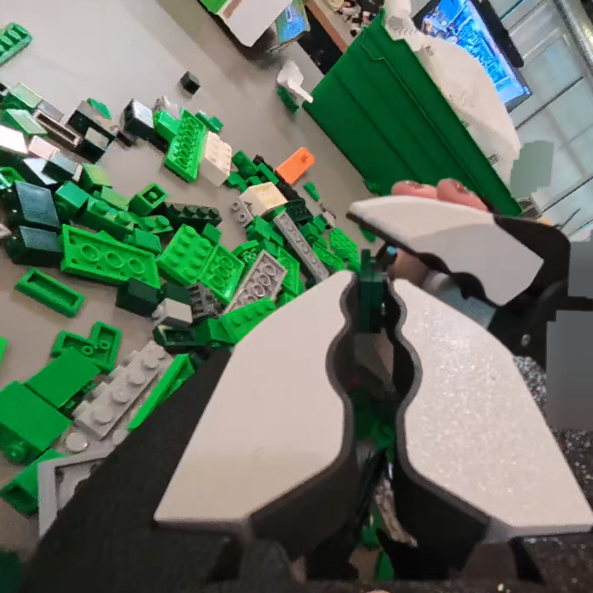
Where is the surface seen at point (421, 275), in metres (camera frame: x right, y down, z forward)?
(0.064, -0.011, 0.211)

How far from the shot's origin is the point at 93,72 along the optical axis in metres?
0.239

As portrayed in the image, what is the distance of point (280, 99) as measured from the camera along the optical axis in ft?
1.534

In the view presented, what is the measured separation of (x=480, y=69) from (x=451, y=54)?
4.6 cm

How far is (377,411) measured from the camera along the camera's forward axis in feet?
0.739

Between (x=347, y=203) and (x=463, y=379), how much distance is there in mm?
369

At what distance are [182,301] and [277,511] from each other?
0.116 meters

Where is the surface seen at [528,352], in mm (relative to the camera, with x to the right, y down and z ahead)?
(109, 26, 189)

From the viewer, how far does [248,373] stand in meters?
0.093

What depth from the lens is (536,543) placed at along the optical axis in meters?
0.055

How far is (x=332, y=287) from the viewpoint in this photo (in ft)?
0.388

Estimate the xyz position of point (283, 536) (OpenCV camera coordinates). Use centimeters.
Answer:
(-0.1, 3.6, 6.7)

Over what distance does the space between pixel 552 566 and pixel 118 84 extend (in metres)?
0.270

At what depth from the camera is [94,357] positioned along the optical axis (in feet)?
0.465

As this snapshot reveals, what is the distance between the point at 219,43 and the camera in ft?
1.375

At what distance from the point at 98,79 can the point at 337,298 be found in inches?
7.55

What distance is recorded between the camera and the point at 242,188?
27.8cm
